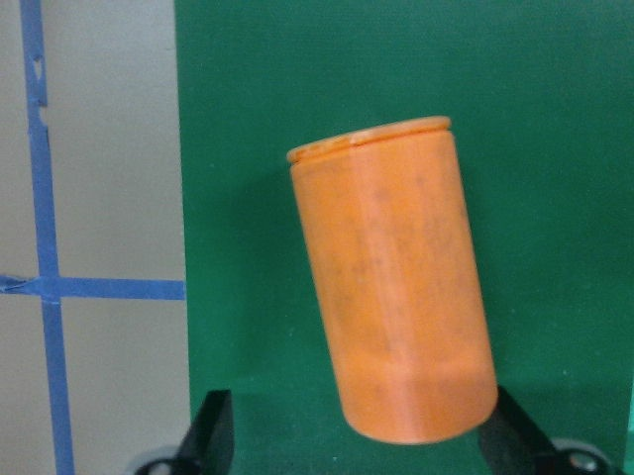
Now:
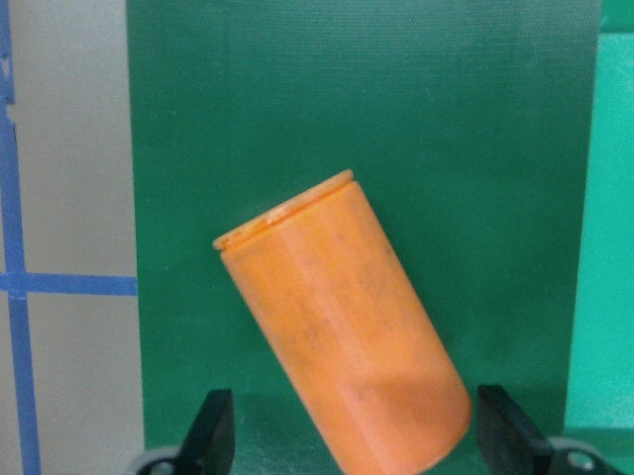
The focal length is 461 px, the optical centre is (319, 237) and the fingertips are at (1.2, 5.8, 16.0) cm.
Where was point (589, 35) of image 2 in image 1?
out of view
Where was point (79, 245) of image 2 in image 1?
[114, 249]
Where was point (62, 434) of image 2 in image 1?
[96, 440]
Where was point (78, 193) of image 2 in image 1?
[113, 196]
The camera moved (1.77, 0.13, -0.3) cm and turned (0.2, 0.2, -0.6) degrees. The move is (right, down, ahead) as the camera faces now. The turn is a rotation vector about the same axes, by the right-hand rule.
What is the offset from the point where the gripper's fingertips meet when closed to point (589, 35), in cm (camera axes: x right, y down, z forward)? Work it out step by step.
Same point in image 1: out of view, so can't triangulate
Estimated depth ≈ 14.2 cm
Right of the camera = (x - centre x) * depth / focal length = (589 - 319) * 14.2 / 461 = 8.3 cm
Down from the camera = (y - centre y) * depth / focal length = (35 - 237) * 14.2 / 461 = -6.2 cm
Offset = (right, down, depth) - fingertips = (8.3, -6.2, 14.2) - (1.2, 5.8, 16.0) = (7.1, -12.0, -1.8) cm
Between the fingers? no
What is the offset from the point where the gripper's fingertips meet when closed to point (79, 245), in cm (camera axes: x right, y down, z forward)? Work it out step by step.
Same point in image 1: (114, 249)
Lens distortion: small
Corrected for the turn = (114, 249) rotated by (-0.2, -0.2, 0.6) degrees = (112, 248)
Disparity in x = 112 - 79 = 33 px
Pixels from centre = 112 - 319 = -207 px
Depth = (focal length * move right - pixels from centre * move ahead) / disparity = (461 * 1.77 - (-207) * (-0.3)) / 33 = (815.97 - 62.1) / 33 = 753.87 / 33 = 22.8 cm
Right of the camera = (x - centre x) * depth / focal length = (79 - 319) * 22.8 / 461 = -11.9 cm
Down from the camera = (y - centre y) * depth / focal length = (245 - 237) * 22.8 / 461 = 0.4 cm
Offset = (right, down, depth) - fingertips = (-11.9, 0.4, 22.8) - (1.2, 5.8, 16.0) = (-13.1, -5.4, 6.8) cm
Between the fingers? no
